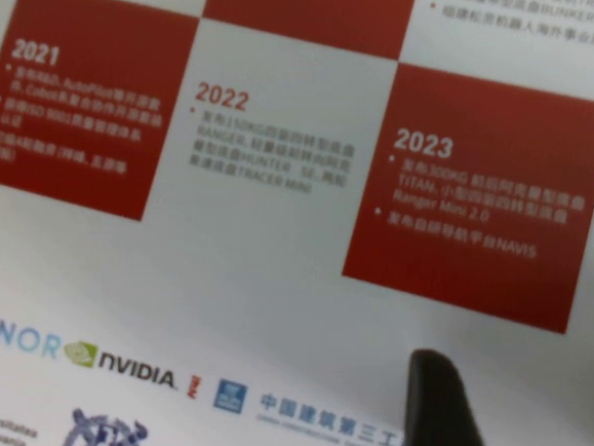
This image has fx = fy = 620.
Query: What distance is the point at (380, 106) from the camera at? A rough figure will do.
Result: About 123 mm
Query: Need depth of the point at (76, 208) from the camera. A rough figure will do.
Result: About 127 mm
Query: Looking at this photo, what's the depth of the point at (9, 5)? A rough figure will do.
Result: About 135 mm
